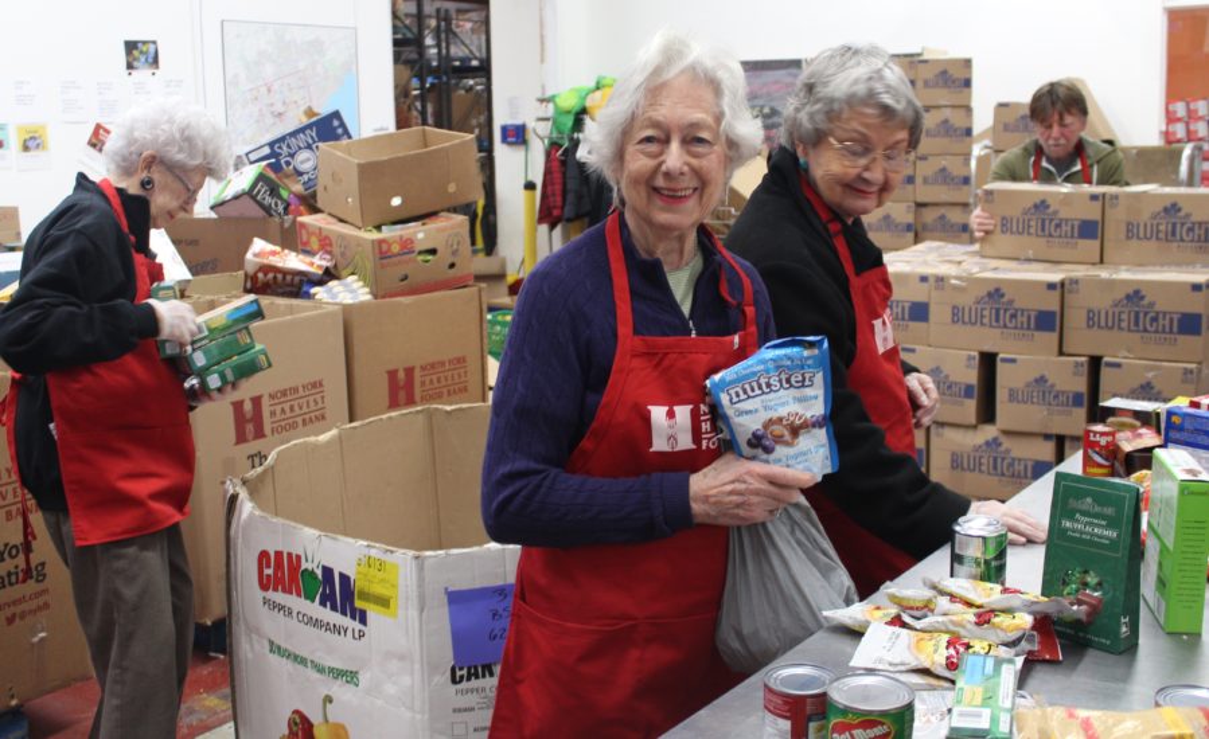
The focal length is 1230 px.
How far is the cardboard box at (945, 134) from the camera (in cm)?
642.6
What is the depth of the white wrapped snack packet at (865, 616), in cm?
159.9
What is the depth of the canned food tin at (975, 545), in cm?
165.6
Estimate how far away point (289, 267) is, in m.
3.865
